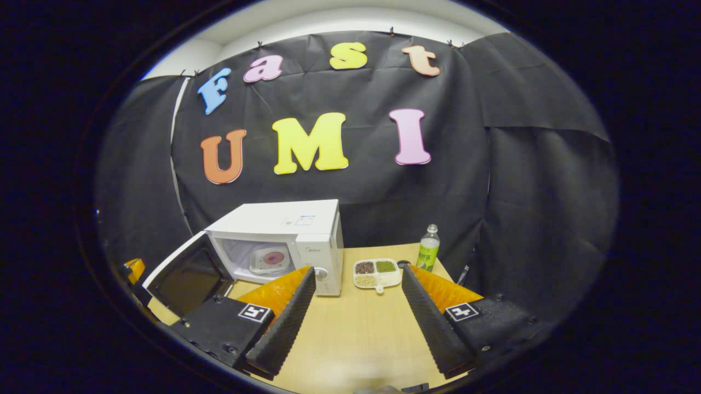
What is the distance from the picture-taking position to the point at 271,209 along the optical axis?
618mm

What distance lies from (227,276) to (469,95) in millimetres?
1467

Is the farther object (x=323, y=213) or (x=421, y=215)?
(x=421, y=215)

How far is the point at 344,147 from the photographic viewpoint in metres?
0.784

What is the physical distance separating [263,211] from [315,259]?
12.90 inches

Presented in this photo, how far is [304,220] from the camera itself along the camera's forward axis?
0.502 meters

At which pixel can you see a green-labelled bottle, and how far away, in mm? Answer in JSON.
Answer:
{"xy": [428, 247], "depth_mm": 487}

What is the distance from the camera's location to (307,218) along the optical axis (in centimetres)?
51.5

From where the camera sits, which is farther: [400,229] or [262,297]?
[400,229]

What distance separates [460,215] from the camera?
2.679 feet

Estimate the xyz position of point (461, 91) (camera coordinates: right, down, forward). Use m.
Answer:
(0.589, -0.670, 0.611)

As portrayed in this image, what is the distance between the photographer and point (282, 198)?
821 mm

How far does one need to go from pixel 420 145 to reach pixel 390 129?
171mm

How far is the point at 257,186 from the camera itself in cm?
76.3

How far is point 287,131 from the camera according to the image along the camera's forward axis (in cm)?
73.7

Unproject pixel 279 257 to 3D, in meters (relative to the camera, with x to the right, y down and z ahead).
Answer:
(-0.290, 0.254, 0.619)

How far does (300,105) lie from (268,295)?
35.49 inches

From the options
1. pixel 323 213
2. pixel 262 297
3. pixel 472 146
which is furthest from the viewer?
pixel 472 146
